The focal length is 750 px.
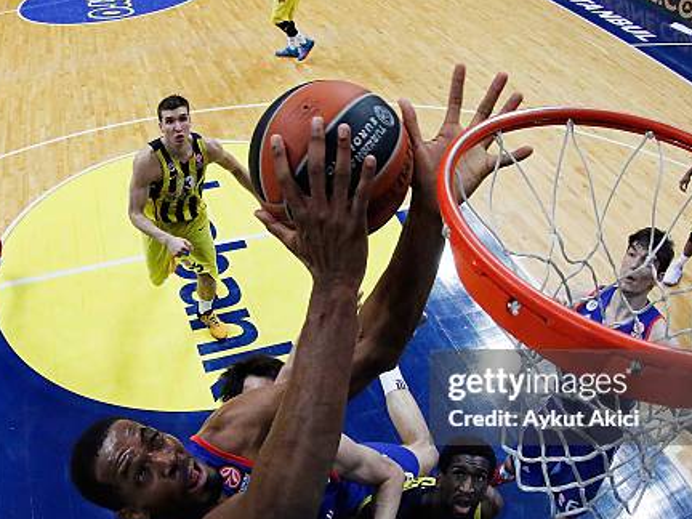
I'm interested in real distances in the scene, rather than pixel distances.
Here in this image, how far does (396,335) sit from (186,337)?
12.1 ft

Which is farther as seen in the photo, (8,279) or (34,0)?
(34,0)

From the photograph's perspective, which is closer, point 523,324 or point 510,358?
point 523,324

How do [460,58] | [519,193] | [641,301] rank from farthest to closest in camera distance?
1. [460,58]
2. [519,193]
3. [641,301]

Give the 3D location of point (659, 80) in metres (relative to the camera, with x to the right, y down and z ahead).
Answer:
(4.12, -2.35, 9.96)

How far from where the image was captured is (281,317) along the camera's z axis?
229 inches

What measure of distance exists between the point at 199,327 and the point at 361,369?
145 inches

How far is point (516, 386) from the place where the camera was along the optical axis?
3577mm

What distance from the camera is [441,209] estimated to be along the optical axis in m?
2.19

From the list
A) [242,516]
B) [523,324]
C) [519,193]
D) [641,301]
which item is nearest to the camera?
[242,516]

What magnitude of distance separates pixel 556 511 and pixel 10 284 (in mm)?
4671

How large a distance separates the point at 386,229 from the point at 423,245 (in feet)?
14.8

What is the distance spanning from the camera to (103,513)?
173 inches

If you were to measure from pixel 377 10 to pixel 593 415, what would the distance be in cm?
1064

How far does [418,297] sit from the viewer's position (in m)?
2.26

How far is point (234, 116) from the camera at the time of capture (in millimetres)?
8896

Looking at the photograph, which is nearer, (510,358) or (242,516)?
(242,516)

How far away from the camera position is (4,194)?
24.7ft

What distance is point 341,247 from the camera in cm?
147

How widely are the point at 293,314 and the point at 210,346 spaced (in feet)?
2.30

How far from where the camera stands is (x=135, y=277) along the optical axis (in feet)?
20.6

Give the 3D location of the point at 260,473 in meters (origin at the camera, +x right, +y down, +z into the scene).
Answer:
(-0.17, 0.43, 1.48)

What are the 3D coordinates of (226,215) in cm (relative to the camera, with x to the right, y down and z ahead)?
(-112, -41, 702)
